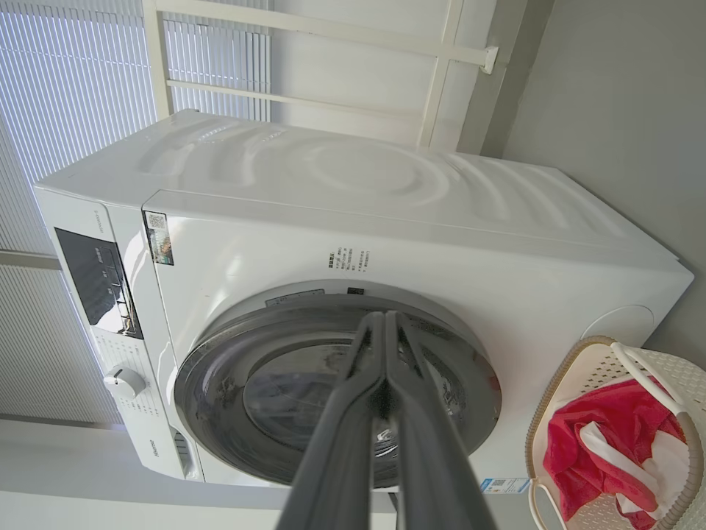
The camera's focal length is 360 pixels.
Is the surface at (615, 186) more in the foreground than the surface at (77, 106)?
Yes.
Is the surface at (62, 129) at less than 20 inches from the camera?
No.
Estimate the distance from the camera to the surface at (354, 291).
17.4 inches.
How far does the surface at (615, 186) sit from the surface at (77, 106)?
59.5 inches.
